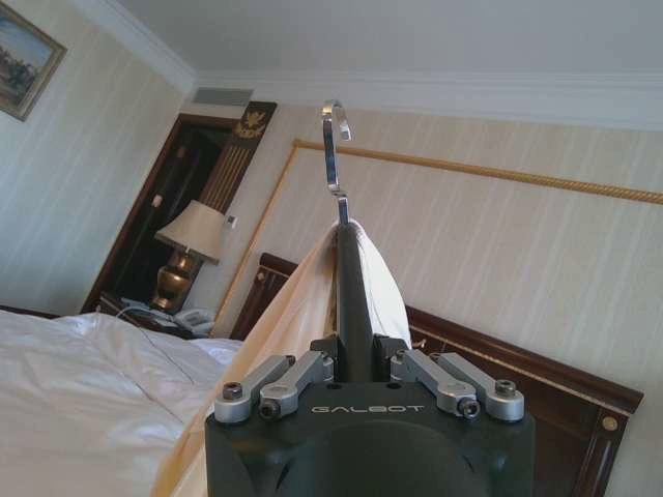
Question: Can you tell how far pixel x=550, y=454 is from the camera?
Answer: Around 1.52 m

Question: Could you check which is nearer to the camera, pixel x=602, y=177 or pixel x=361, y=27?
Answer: Pixel x=602, y=177

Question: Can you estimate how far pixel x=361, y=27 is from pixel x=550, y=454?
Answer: Around 2.26 m

